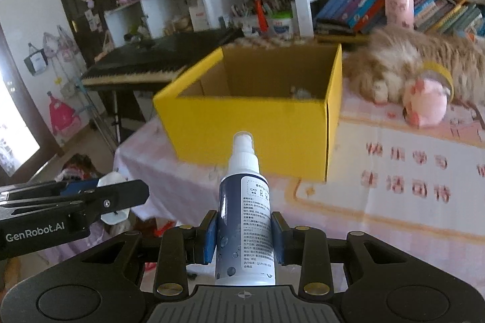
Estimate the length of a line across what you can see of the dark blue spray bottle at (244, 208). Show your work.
True span ≈ 2.7 cm
Edge pixels: (219, 208), (270, 208)
Apparent span = 270 - 219 = 51 px
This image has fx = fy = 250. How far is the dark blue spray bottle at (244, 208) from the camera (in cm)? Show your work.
Distance from the camera = focal length * true span / apparent span = 250 * 2.7 / 51 = 13.2 cm
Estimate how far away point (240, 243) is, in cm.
10.8
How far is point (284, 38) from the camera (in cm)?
68.9
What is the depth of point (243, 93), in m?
0.52
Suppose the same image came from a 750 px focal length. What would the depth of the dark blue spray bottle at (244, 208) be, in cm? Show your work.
Distance from the camera = focal length * true span / apparent span = 750 * 2.7 / 51 = 39.7 cm
